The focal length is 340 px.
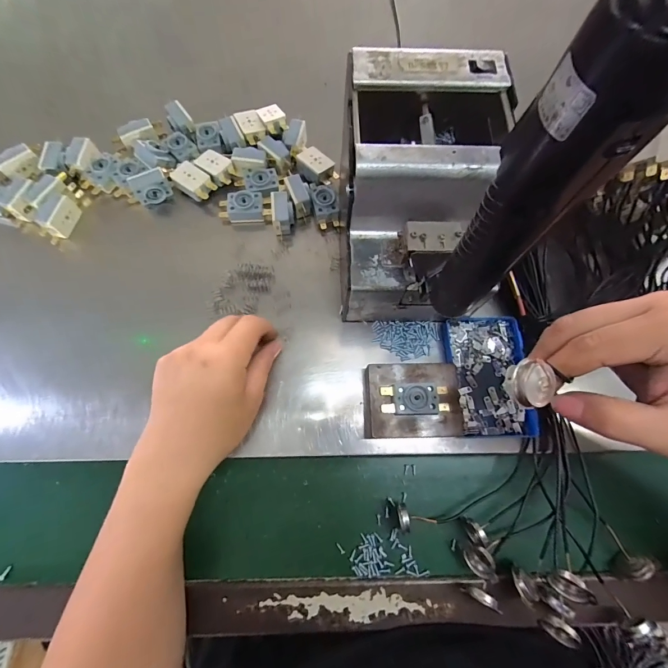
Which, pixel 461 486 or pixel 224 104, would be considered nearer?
pixel 461 486

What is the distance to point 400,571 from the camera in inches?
11.90

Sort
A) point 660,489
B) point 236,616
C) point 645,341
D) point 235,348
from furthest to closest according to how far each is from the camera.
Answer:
point 660,489 → point 236,616 → point 235,348 → point 645,341

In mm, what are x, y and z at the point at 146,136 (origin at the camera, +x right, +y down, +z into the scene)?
(-218, -229, 398)

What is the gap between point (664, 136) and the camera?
0.853 ft

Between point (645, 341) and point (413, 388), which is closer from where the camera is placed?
point (645, 341)

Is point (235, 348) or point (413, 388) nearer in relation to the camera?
point (235, 348)

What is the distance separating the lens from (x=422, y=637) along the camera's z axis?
289 mm

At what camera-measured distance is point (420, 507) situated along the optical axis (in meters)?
0.319

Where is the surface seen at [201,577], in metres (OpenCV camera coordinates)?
(-0.113, 0.208, 0.293)

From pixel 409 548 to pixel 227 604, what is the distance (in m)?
0.163

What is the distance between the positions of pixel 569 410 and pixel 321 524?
0.754 feet

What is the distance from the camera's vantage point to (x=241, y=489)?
320 millimetres

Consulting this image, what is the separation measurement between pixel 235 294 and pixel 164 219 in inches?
5.44

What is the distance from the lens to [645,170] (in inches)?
10.81

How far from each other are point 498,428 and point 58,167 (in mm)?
529

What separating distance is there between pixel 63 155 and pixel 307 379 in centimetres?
36.7

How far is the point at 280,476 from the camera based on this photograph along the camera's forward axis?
323 mm

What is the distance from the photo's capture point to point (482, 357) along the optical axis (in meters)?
0.335

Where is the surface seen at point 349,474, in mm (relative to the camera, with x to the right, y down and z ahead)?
(15, 134, 327)

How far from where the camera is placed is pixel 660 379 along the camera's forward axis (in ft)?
0.587

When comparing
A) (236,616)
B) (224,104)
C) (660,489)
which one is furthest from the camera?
(224,104)

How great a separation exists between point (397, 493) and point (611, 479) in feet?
0.698
